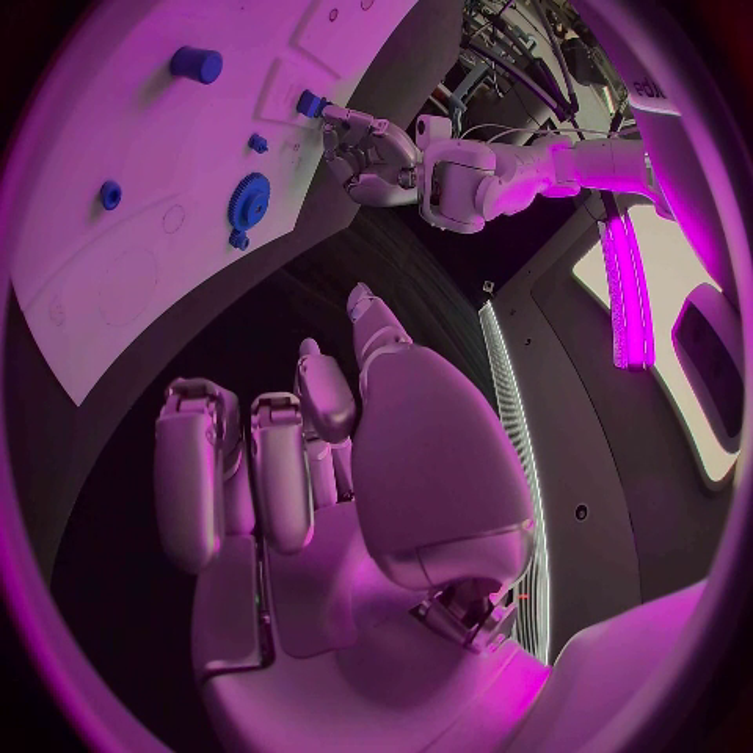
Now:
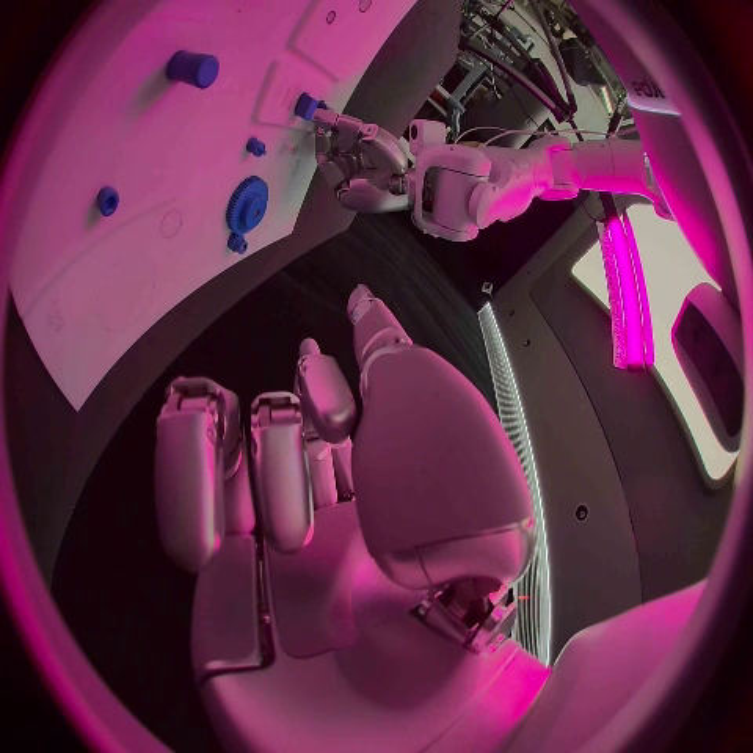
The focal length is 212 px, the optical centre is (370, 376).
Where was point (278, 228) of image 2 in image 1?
[280, 224]
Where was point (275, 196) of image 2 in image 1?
[277, 193]
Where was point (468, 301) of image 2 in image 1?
[469, 300]
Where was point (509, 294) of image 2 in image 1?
[509, 293]
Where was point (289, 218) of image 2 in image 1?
[291, 215]
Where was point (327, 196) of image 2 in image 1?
[330, 193]
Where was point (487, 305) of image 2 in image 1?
[487, 303]
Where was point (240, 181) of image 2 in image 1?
[242, 177]
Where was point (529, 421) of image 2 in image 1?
[529, 419]
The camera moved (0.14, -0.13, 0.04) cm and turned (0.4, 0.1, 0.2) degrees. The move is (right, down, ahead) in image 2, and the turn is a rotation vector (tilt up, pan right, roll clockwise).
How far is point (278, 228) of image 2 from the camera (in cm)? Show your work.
In image 1: (280, 224)
Lens distortion: too large to triangulate
Estimated depth ≈ 30.4 cm
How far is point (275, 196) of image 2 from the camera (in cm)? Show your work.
In image 1: (277, 193)
Lens distortion: too large to triangulate
Estimated depth ≈ 24.0 cm
